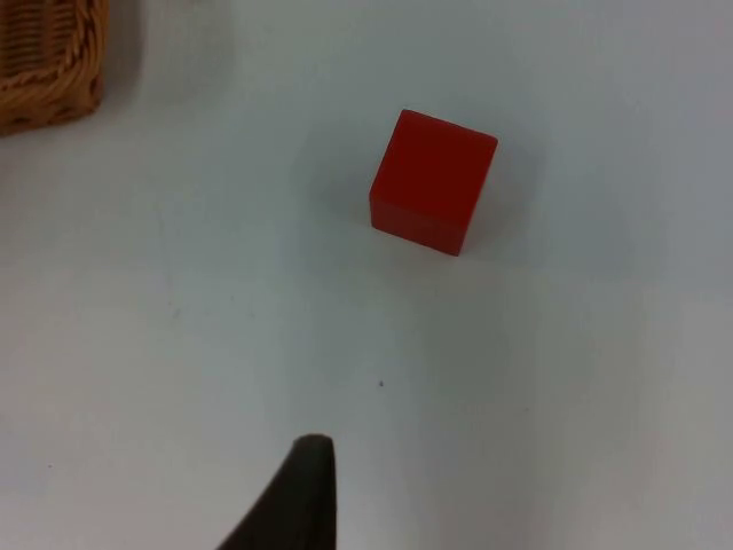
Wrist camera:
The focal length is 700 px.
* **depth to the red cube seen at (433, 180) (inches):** 13
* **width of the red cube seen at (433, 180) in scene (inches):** 2
